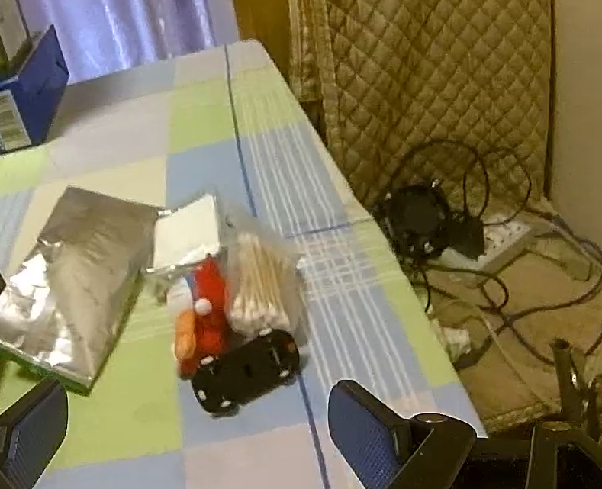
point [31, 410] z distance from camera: 10.2cm.
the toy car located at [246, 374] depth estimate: 32.6cm.
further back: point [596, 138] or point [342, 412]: Point [596, 138].
